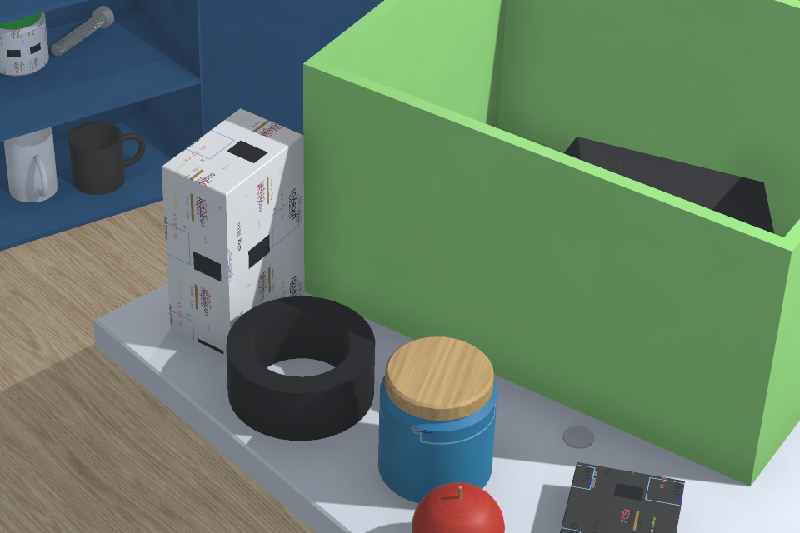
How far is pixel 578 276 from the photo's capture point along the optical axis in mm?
1547

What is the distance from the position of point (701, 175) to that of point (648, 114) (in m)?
0.105

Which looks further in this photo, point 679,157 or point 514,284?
point 679,157

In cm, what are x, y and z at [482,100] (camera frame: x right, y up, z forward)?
(7.3, 14.6, 186.5)

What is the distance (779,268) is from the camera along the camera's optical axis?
1.439 metres

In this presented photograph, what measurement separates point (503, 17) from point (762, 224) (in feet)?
0.973

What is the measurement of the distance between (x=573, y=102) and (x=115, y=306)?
4.326 feet

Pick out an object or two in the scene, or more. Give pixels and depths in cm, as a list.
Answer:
- box (233, 225): 158.6 cm

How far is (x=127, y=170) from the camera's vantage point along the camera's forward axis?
3272 millimetres

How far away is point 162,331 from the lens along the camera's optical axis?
5.526 feet

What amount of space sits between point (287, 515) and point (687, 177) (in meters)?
1.129

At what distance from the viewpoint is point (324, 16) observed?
2949mm

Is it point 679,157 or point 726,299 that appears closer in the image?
point 726,299

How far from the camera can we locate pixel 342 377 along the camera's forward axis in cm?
157.4

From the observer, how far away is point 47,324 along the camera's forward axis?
2.992 meters

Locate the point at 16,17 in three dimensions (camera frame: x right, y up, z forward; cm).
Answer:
(-52.5, 34.1, 290.5)

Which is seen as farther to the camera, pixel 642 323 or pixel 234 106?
pixel 234 106

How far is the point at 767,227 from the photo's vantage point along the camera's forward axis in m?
1.725
